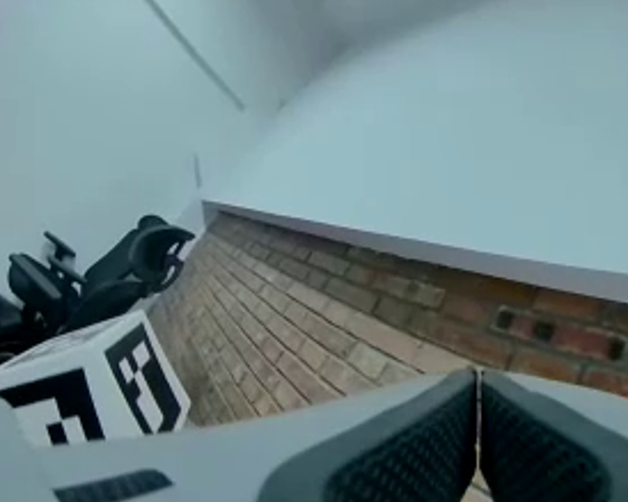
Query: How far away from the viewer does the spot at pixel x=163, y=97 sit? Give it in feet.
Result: about 8.0ft
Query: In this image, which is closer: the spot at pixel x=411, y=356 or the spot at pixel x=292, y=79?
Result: the spot at pixel x=411, y=356
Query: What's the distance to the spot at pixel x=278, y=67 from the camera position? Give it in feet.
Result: about 8.9ft
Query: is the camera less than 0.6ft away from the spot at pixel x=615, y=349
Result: no
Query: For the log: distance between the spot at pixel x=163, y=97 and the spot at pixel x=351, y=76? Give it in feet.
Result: about 4.5ft
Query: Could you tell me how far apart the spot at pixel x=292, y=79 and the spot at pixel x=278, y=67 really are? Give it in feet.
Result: about 0.5ft
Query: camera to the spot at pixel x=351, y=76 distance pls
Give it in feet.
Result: about 6.2ft
